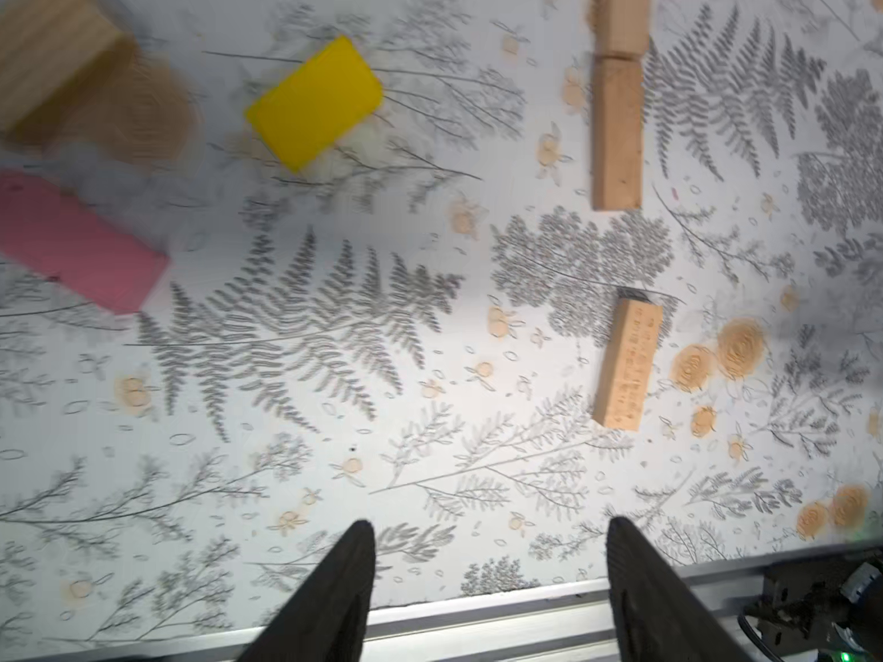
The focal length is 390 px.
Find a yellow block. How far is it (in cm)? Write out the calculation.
Position in the image: (329, 95)
Endpoints: (267, 144), (366, 65)
Apparent size = sqrt((366 - 267)^2 + (144 - 65)^2) = 127 px
Real size ≈ 5.7 cm
Depth = focal length * real size / apparent size = 390 * 5.7 / 127 = 17.5 cm
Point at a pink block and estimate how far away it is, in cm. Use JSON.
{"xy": [29, 221], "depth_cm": 15.5}
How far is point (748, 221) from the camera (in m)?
0.260
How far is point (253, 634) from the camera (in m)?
0.211
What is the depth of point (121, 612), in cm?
19.3
